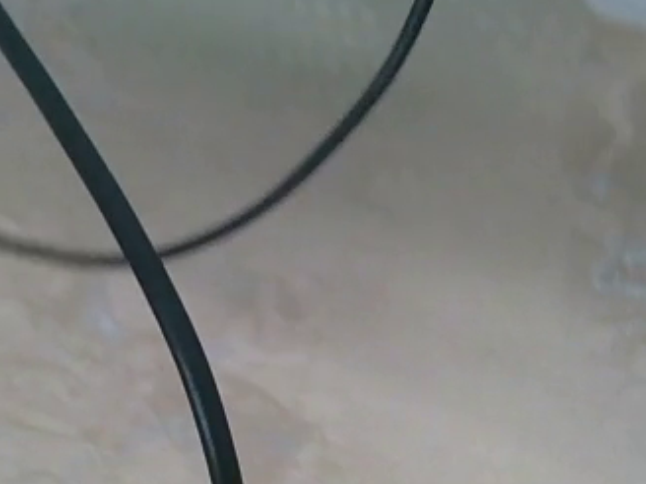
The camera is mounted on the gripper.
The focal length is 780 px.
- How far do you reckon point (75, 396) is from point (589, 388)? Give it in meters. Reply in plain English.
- As the crow flies, point (75, 396) to point (589, 388) is 0.200 m.
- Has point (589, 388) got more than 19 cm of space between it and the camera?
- yes
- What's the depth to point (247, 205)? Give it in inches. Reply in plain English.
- Seen from the camera, point (247, 205) lies at a depth of 12.4 in.
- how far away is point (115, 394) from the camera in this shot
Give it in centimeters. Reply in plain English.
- In camera coordinates, point (115, 394) has a depth of 31.1 cm.
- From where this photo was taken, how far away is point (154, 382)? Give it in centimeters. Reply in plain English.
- The z-distance from the camera to point (154, 382) is 30.7 cm.
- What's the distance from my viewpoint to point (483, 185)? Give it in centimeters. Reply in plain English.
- Relative to the camera, point (483, 185) sits at a depth of 28.9 cm.
